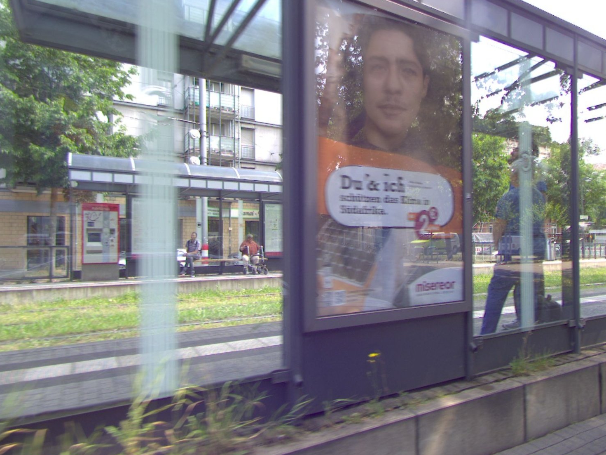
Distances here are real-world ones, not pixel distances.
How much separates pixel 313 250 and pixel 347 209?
1.12 feet

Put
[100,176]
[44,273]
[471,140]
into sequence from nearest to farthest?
[471,140] → [100,176] → [44,273]

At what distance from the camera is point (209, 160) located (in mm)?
27960

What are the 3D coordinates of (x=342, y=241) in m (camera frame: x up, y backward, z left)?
(-0.08, -2.33, -0.23)

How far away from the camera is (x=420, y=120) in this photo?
2.59m

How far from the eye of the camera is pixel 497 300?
3509mm

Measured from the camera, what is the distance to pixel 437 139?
8.81 ft

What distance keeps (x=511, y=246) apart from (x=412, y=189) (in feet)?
4.87

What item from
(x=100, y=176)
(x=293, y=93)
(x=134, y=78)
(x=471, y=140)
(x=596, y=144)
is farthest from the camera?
(x=100, y=176)

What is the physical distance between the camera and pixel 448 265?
2.74 metres

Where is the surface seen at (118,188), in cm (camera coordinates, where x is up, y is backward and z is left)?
(106, -1168, 525)

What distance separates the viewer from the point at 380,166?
2.43 m

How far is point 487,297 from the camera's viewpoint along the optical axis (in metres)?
3.54

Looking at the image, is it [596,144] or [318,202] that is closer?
[318,202]

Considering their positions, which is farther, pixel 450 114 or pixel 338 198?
pixel 450 114

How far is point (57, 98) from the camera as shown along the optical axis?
5.24ft

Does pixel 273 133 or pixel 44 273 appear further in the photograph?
pixel 44 273

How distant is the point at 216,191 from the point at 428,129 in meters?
11.0

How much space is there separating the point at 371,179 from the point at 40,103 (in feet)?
5.40

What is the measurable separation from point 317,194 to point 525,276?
2074 millimetres

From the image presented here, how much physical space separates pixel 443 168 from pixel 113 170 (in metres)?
9.26

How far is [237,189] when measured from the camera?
13.5 metres

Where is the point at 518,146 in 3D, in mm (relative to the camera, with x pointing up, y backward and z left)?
(626, -3227, -1731)
